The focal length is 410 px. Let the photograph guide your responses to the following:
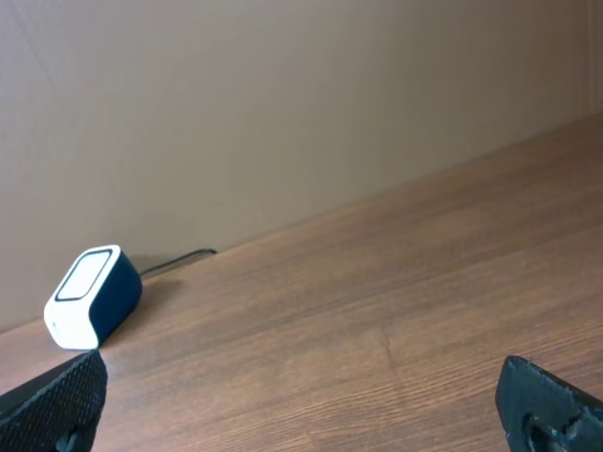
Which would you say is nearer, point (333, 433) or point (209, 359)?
point (333, 433)

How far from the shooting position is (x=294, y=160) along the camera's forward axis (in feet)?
1.962

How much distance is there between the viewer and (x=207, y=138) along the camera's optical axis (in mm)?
574

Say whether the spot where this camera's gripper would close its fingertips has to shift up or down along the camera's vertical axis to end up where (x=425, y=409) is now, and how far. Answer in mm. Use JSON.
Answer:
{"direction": "down", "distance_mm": 94}

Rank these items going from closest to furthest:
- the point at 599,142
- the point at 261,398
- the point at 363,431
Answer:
the point at 363,431, the point at 261,398, the point at 599,142

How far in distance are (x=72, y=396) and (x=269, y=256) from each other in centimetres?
49.3

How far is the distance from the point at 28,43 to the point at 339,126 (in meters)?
0.411

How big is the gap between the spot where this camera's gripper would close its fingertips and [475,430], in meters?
0.222

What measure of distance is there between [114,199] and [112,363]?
24.3 cm

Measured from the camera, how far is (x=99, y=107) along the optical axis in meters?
0.542

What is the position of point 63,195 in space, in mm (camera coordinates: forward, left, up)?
(588, 345, 45)

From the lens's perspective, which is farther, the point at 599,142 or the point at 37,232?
the point at 37,232

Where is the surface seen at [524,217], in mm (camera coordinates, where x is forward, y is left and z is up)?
(447, -246, 9)

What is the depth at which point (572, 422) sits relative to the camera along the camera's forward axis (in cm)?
6.9

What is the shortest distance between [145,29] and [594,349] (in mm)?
567

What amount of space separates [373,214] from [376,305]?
205 millimetres

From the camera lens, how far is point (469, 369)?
0.301 metres

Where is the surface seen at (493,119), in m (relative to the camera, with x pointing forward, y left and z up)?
(0.600, -0.284, 0.157)

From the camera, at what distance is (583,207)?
0.427m

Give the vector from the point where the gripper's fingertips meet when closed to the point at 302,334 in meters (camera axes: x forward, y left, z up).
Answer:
(0.309, -0.001, -0.073)

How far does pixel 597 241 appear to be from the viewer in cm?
37.5

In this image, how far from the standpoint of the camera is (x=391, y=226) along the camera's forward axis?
0.532 metres

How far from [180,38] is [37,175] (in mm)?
282

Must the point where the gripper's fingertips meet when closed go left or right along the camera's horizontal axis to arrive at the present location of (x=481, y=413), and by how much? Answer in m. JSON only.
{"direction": "right", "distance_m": 0.120}

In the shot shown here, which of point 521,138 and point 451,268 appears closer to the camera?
point 451,268

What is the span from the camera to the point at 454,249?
1.446ft

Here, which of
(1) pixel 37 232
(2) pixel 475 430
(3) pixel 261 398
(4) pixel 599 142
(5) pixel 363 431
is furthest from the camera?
(1) pixel 37 232
